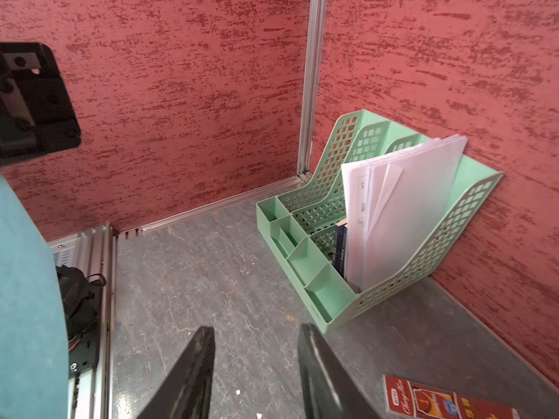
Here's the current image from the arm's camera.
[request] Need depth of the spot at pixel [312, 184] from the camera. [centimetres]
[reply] 71.2
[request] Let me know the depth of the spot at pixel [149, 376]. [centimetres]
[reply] 42.3
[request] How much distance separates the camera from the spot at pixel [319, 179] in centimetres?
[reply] 71.2
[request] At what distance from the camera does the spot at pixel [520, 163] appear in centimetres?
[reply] 42.8
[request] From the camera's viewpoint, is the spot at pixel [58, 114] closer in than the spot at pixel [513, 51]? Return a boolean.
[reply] true
